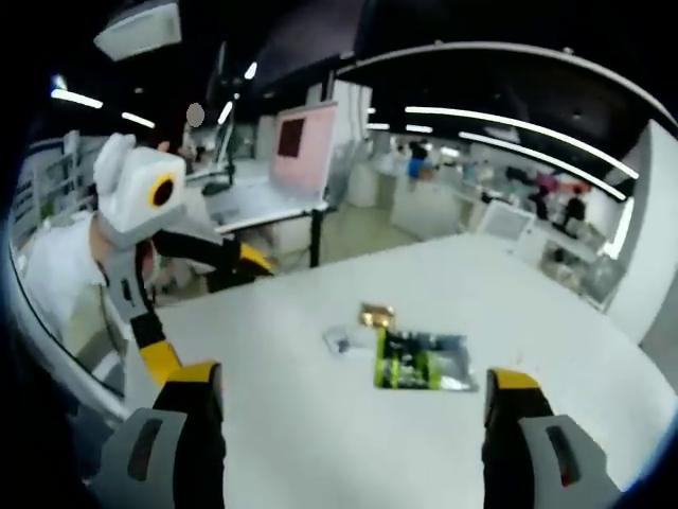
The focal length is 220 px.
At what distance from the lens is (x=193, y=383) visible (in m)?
0.069

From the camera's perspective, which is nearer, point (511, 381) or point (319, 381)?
point (511, 381)

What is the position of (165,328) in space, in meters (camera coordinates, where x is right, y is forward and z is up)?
(-0.323, 0.277, -0.108)

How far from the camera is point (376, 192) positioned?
3.323m

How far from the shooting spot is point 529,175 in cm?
288.6

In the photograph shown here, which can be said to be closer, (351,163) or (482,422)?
(482,422)

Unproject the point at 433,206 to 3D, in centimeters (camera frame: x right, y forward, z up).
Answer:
(93.1, 242.3, 68.1)

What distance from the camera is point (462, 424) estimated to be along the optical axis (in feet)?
0.690

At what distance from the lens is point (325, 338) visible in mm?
331

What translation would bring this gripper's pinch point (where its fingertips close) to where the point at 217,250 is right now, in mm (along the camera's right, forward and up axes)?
(-146, 67, 70)

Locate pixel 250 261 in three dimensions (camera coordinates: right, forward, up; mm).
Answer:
(-107, 219, 4)

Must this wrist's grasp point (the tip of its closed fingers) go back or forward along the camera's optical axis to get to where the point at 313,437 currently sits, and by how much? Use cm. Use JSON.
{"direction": "forward", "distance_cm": 6.5}

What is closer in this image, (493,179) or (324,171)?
(324,171)

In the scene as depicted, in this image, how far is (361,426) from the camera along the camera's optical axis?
212 millimetres

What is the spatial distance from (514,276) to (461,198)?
74.31 inches

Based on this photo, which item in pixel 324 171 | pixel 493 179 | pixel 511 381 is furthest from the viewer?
pixel 493 179

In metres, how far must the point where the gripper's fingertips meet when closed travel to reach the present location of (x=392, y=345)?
0.223

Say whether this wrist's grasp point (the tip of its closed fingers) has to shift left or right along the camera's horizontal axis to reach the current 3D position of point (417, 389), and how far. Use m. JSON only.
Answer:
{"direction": "right", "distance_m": 0.076}

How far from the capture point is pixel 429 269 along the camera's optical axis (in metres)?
0.568

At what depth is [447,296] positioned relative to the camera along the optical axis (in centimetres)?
47.1

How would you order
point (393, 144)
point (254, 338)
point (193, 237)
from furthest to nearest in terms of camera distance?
point (393, 144), point (254, 338), point (193, 237)

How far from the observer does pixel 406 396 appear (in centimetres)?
25.4

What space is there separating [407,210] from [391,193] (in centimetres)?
68.5

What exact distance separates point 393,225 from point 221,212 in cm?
270.9

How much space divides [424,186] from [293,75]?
2315 mm

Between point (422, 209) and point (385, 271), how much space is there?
7.368 ft

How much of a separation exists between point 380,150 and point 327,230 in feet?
7.285
